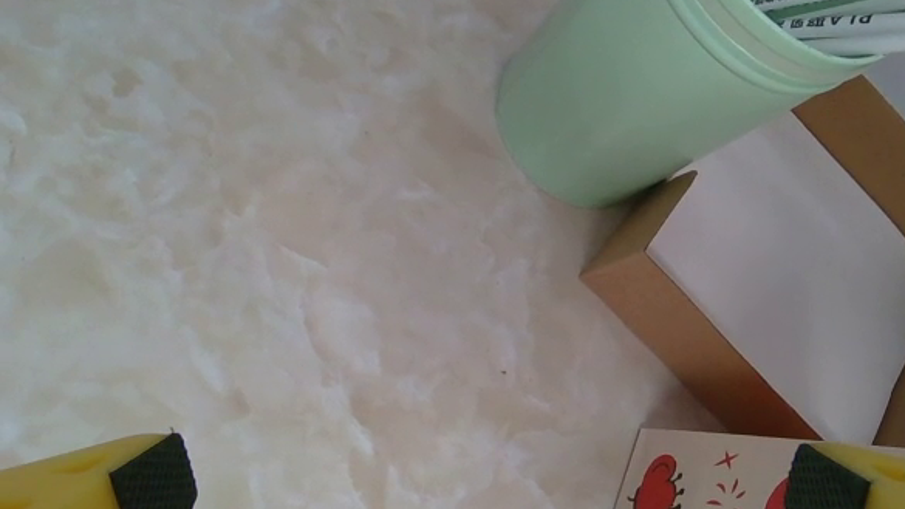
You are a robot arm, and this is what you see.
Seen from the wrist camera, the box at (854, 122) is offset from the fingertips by 23 centimetres to the right.
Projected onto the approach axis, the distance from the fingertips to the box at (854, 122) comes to 31 centimetres.
